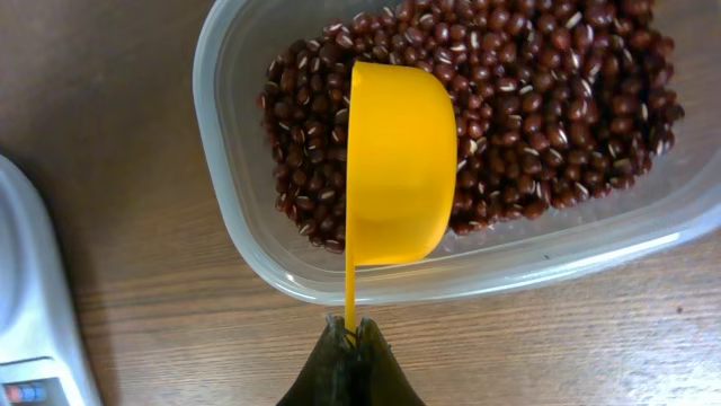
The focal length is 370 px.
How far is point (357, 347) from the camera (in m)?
0.076
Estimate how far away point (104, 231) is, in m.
0.250
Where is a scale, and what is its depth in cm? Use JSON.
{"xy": [46, 377], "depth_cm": 24.6}
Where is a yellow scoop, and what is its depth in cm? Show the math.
Pixel: (401, 128)
Edge pixels: (347, 196), (452, 201)
Apparent size = sqrt((452 - 347)**2 + (201 - 196)**2) = 105 px
Physical size ~ 3.1 cm
Distance = focal length * physical size / apparent size = 370 * 3.1 / 105 = 10.9 cm
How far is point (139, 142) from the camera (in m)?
0.236
